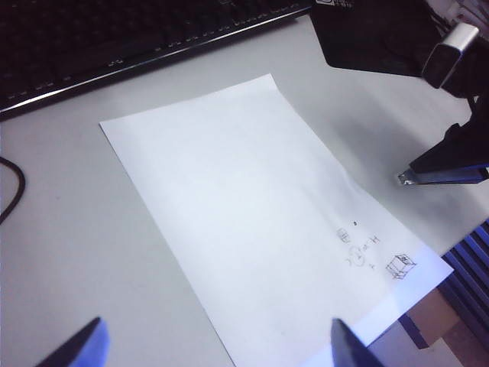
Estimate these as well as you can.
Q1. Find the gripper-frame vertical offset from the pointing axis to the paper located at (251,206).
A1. 99 mm down

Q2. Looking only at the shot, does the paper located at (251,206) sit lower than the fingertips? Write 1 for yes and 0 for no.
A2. 0

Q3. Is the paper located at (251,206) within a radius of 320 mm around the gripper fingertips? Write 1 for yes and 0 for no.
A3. 1

